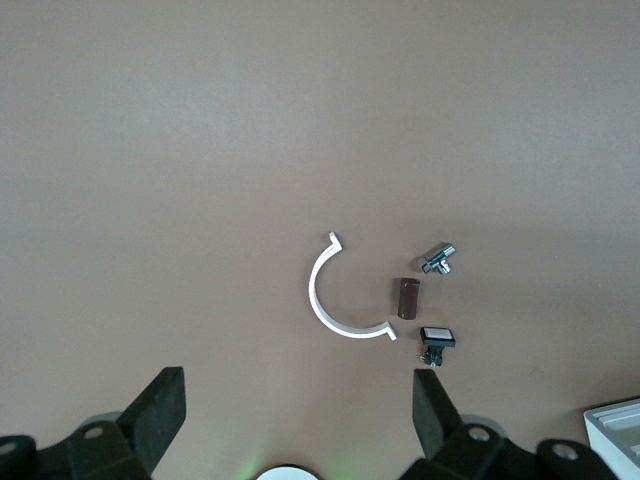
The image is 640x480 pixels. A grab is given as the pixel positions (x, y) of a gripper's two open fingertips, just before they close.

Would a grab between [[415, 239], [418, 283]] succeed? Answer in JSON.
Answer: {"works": false, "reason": "slips"}

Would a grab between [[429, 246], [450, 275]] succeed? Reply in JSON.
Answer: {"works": true}

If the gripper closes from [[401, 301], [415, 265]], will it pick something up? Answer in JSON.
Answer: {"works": false, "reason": "finger_hits_object"}

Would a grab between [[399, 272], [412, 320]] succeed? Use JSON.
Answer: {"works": true}

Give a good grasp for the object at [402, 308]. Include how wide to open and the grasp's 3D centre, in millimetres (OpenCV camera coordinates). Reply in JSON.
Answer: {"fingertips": [[392, 295], [422, 298]], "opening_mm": 48, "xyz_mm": [136, 85, 626]}

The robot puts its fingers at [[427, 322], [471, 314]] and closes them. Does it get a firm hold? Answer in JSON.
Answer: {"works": false, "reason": "misses"}

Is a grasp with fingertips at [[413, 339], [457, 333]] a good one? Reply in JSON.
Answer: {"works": true}

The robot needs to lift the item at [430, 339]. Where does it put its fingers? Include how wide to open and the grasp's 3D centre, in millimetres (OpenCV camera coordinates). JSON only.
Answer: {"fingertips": [[417, 325], [449, 360]], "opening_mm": 83, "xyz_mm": [183, 164, 638]}

